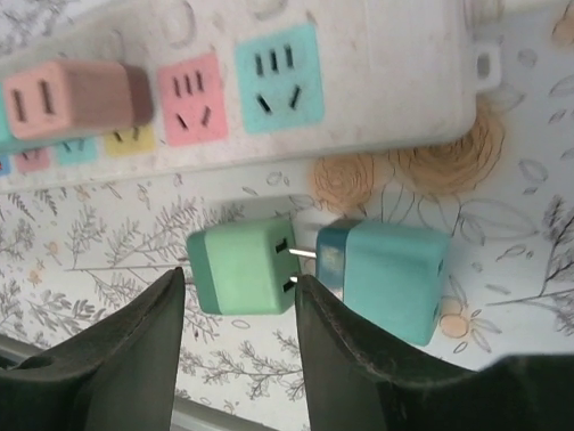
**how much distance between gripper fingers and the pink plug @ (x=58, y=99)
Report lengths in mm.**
94 mm

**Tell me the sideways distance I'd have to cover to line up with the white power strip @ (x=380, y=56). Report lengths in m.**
right: 0.044 m

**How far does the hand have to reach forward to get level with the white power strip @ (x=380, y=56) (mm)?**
50 mm

